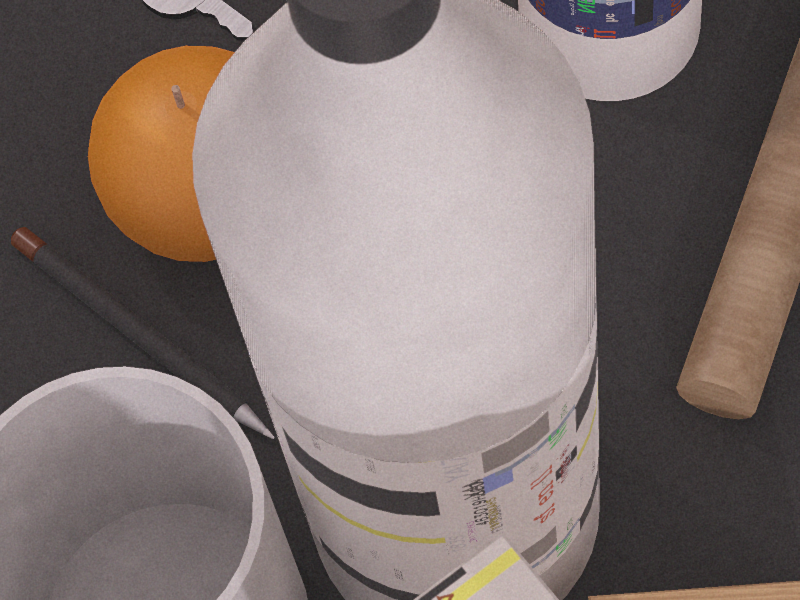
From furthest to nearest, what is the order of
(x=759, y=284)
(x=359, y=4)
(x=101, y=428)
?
(x=759, y=284)
(x=101, y=428)
(x=359, y=4)

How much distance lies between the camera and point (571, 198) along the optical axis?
51.7cm

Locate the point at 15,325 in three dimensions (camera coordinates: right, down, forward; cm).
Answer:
(-12.4, 0.8, 77.9)

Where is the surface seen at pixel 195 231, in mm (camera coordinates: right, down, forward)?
(-62, -21, 741)

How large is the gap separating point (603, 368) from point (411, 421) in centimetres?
20.7

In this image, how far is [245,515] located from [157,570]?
3.2 cm

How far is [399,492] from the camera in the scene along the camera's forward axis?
1.976ft

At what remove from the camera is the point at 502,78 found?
19.53 inches

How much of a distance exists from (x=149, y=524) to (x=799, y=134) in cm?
23.5

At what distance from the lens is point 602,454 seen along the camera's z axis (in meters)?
0.744

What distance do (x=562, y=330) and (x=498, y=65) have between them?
0.275 feet

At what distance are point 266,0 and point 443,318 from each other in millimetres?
333

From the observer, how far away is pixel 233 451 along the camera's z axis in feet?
2.181

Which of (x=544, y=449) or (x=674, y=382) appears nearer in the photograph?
(x=544, y=449)

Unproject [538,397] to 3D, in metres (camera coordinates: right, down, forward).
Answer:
(0.033, 0.023, 0.575)

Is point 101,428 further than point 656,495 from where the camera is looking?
No

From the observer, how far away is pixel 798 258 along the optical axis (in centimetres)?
74.4

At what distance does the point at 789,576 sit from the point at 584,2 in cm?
18.4

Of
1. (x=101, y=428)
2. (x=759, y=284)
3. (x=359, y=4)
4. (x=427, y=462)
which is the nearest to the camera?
(x=359, y=4)

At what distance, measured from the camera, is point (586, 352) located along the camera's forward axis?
59.2 cm

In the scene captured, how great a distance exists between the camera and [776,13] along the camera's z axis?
80.4 cm

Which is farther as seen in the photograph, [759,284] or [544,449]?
[759,284]

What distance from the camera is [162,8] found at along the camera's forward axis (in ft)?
2.689
